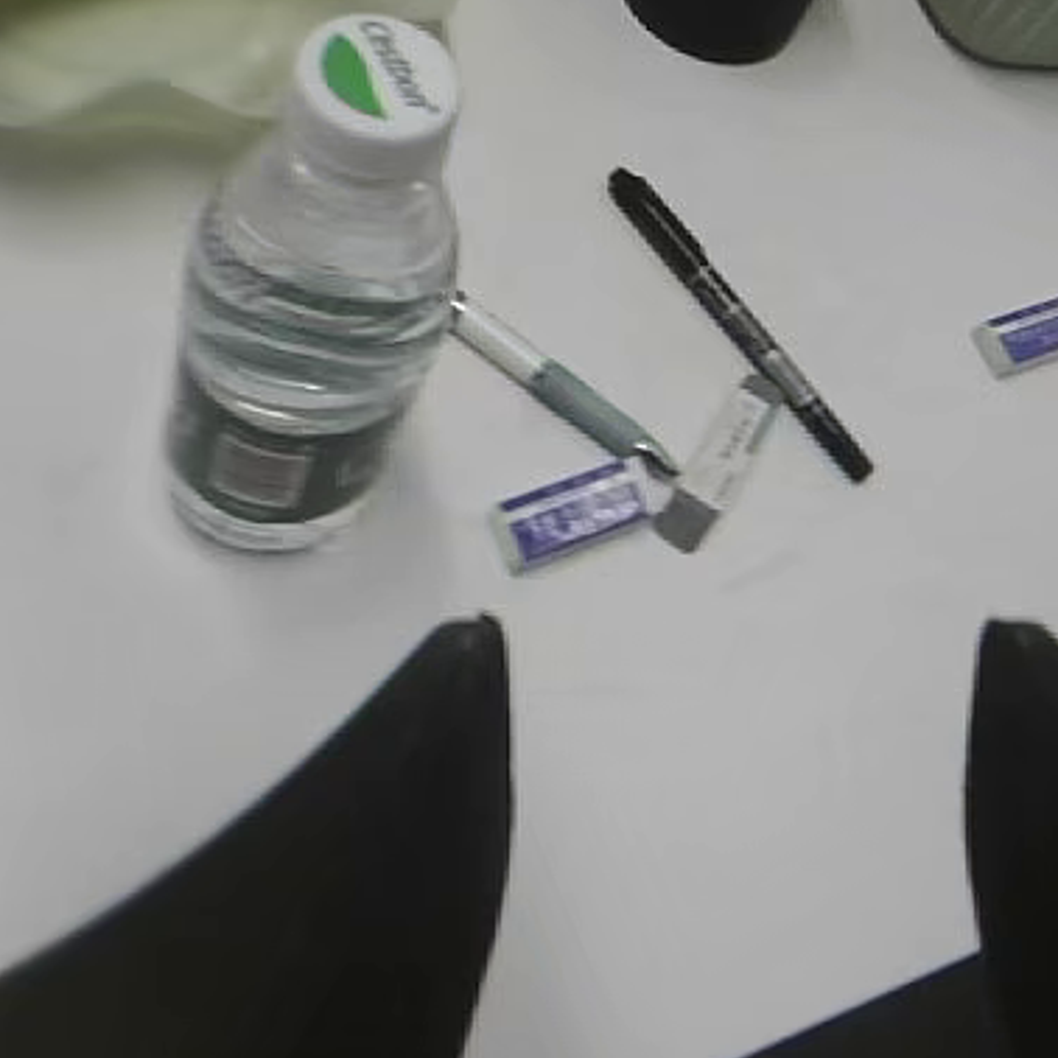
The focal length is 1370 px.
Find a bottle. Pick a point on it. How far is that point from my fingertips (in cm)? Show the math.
Where the fingertips would meet: pixel (740, 755), depth ≈ 12.0 cm
Bottle: pixel (326, 244), depth ≈ 27.8 cm
Forward = object depth - fingertip depth = 27.8 - 12.0 = 15.8 cm
Right of the fingertips ≈ -8.0 cm
Down from the fingertips ≈ -5.6 cm
Total distance = √(forward² + right² + down²) = √(15.8² + (-8.0)² + (-5.6)²) = 18.6 cm
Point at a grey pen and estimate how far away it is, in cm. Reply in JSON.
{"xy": [494, 342], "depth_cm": 43.1}
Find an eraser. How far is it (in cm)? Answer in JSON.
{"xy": [1039, 331], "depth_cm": 51.3}
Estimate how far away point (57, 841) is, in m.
0.325
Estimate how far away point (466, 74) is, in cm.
49.6
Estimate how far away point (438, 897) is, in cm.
9.4
